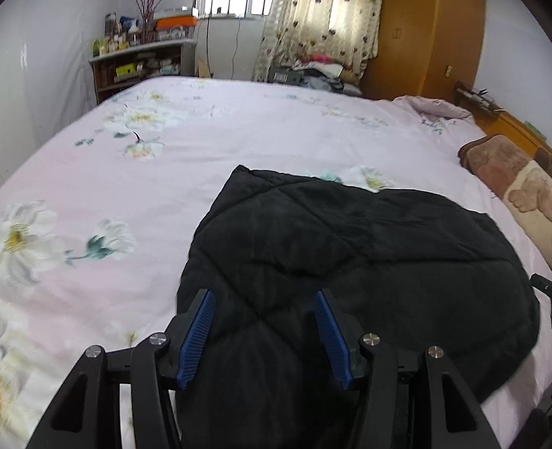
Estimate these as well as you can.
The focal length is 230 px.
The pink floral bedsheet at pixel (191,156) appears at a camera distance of 35.1cm.
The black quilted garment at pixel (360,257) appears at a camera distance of 15.6cm.
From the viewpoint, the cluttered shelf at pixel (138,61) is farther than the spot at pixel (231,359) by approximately 98.9cm.
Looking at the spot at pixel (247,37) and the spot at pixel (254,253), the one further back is the spot at pixel (247,37).
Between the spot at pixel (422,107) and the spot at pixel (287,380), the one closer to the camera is the spot at pixel (287,380).
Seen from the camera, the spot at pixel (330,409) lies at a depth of 9.4cm.
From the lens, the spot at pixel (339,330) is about 8.3cm away.
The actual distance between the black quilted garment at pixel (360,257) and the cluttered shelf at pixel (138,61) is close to 179.3cm.
